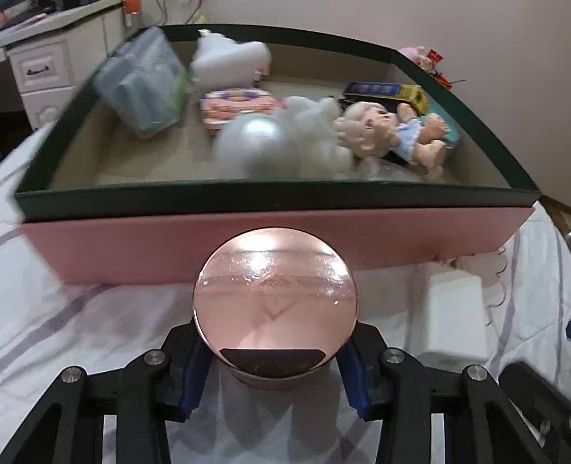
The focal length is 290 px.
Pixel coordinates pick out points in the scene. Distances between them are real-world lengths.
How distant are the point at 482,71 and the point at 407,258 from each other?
5.257 feet

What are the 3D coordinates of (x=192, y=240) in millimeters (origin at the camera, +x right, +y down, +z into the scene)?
(-34, 3, 101)

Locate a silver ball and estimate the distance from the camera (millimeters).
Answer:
(259,137), 129 millimeters

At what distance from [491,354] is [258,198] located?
0.507 feet

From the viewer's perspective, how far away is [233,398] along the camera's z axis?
0.098m

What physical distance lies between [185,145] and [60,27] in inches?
35.89

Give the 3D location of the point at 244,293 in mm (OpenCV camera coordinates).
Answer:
(-11, 17, 79)

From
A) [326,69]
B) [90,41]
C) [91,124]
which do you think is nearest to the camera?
[91,124]

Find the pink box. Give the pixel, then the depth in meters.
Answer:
(128,250), 0.099 meters

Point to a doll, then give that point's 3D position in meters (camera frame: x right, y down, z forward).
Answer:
(396,137), at (0.068, -0.057, 0.162)

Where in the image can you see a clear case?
(141, 90)

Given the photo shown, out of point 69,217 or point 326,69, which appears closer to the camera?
point 69,217

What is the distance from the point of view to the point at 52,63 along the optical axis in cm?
60.7

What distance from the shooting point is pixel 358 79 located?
0.288 metres

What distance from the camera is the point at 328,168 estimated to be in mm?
145

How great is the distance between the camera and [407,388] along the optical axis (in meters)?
0.064

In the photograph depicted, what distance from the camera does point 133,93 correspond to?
15.0 cm

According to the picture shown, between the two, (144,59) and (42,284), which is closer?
(42,284)

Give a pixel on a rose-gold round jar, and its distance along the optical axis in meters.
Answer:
(275, 308), 0.076 meters

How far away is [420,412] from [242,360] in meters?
0.047

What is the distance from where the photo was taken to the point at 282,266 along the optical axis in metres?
0.084

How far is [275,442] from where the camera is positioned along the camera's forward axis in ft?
0.295
